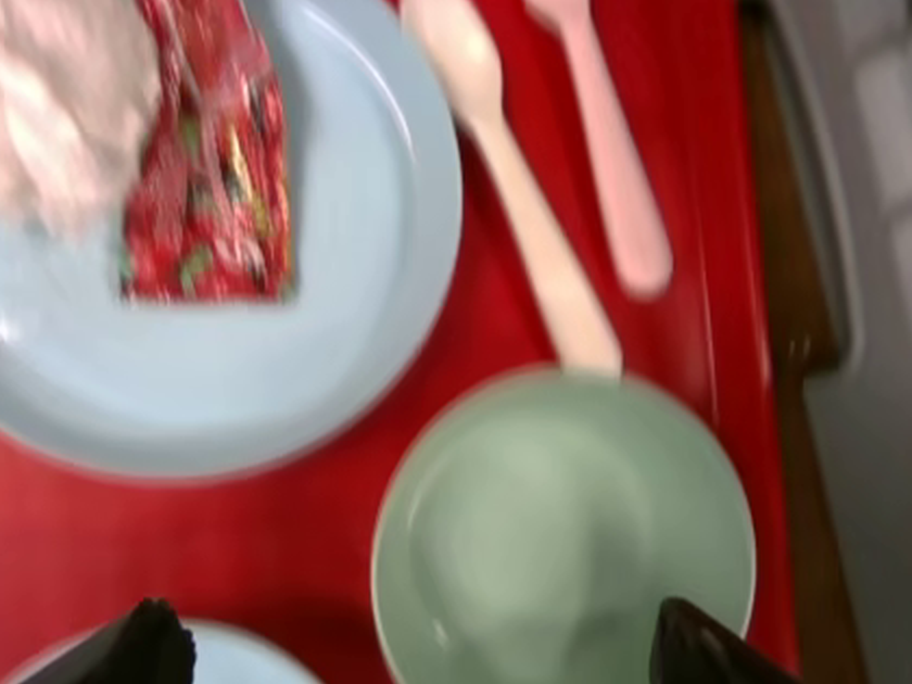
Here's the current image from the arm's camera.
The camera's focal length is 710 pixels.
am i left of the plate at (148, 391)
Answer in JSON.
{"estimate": false}
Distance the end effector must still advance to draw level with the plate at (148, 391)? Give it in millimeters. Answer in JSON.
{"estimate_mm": 140}
